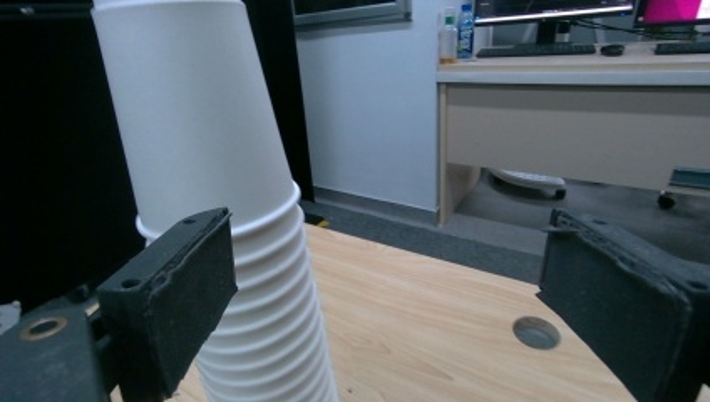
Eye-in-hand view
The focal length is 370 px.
### Let me know the depth of the surface at (647, 89).
1.12 meters

### What's the range from the camera to the surface at (270, 61)?
1.39 meters

### Which is nearest the camera out of the surface at (41, 81) and the surface at (108, 258)?
the surface at (41, 81)

### So how far is the surface at (146, 344) from the surface at (270, 61)?
1.47 meters

### What distance separates the surface at (108, 258) from the surface at (668, 243)?
2.17 meters

### distance camera the surface at (596, 170)
1.30 meters

